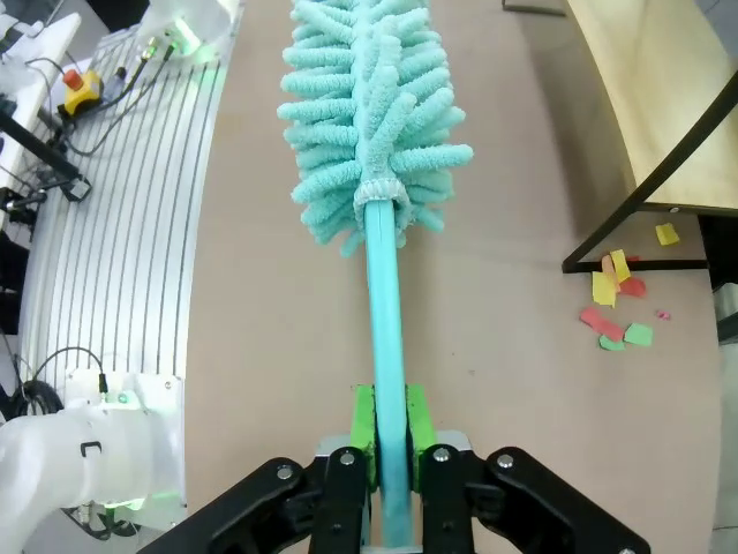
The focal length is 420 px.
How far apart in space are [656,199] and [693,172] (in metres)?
0.053

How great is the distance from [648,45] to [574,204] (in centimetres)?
19.3

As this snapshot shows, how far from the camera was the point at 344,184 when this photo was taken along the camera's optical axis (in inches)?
5.53

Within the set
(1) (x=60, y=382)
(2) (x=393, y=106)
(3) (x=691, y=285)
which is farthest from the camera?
(1) (x=60, y=382)

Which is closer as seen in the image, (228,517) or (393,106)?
(228,517)

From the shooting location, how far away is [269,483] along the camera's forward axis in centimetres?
9.5

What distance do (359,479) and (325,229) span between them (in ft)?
0.302

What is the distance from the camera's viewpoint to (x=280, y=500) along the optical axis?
0.308 ft

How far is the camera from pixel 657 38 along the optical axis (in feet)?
0.895

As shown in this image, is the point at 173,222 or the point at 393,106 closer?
the point at 393,106

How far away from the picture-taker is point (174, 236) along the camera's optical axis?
61.0 centimetres

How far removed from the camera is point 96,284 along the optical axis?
0.605 meters

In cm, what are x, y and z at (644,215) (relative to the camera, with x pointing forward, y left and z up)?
(39.7, -31.5, 8.1)

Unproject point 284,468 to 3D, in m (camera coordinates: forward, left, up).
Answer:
(0.101, 0.022, -0.048)

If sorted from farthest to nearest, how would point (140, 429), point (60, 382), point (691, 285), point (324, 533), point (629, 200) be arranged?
1. point (60, 382)
2. point (140, 429)
3. point (691, 285)
4. point (629, 200)
5. point (324, 533)

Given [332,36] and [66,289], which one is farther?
[66,289]

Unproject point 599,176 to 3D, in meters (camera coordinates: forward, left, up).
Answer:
(0.413, -0.265, 0.126)

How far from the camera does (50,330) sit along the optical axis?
0.597 metres

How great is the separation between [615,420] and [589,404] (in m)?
0.035

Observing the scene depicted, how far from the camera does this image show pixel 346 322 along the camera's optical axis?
1.328 ft

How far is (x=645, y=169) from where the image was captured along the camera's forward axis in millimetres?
243

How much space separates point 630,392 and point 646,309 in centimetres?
9.0

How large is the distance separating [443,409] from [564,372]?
125mm
